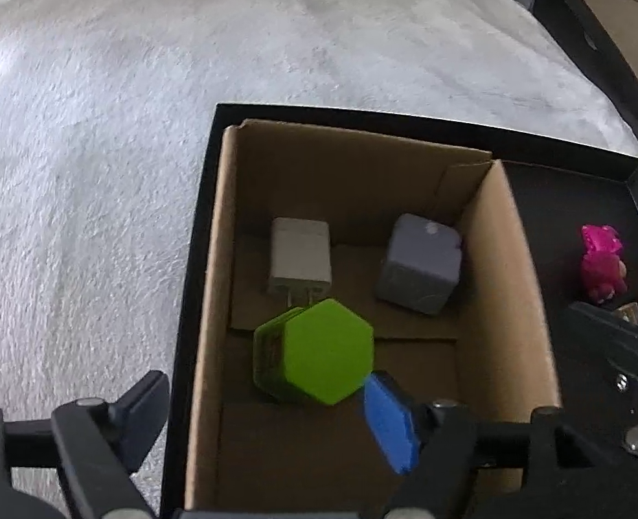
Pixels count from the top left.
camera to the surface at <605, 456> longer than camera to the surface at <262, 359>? no
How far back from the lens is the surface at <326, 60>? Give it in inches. 18.7 inches
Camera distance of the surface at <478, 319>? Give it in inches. 10.5 inches
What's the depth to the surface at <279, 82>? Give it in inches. 17.5 inches
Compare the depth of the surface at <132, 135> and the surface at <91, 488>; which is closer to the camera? the surface at <91, 488>
